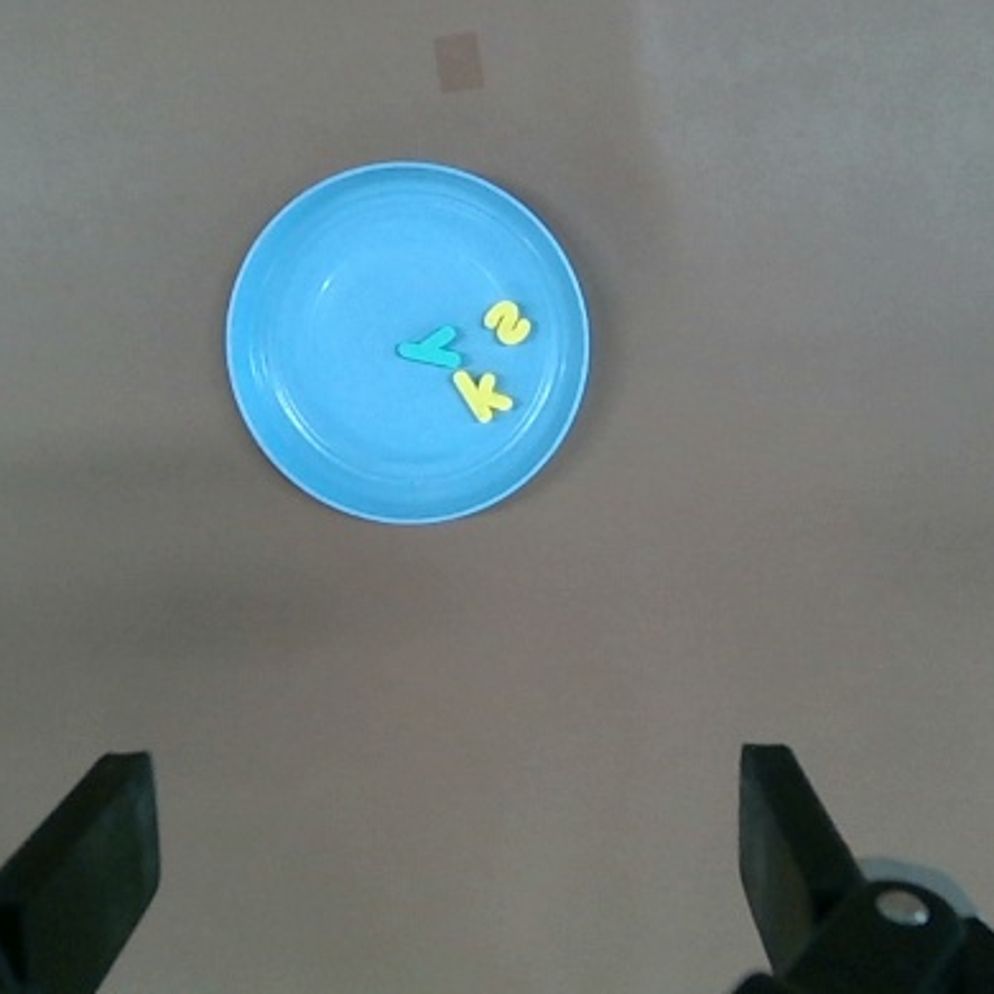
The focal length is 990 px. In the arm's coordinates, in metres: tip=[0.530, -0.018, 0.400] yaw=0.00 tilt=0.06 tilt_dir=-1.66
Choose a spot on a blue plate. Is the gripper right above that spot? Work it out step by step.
Blue plate: at (396, 253)
Going straight down, the gripper lands at: (501, 398)
Offset right in the picture ~ -0.057 m
Offset up in the picture ~ 0.082 m
Picture right, in the arm's axes = (cos(yaw), sin(yaw)) = (cos(0.00), sin(0.00)) = (1.000, 0.000)
Picture up, in the arm's axes = (-sin(yaw), cos(yaw)) = (0.000, 1.000)
Move = offset right * picture right + offset up * picture up = -0.057 * (1.000, 0.000) + 0.082 * (0.000, 1.000) = (-0.057, 0.082) m
New position = tip + move = (0.530, -0.018) + (-0.057, 0.082) = (0.473, 0.064) m
Length of the move = sqrt((-0.057)**2 + 0.082**2) = 0.100 m
Lined up (within 0.02 m)? 0.100 >= 0.02, so no
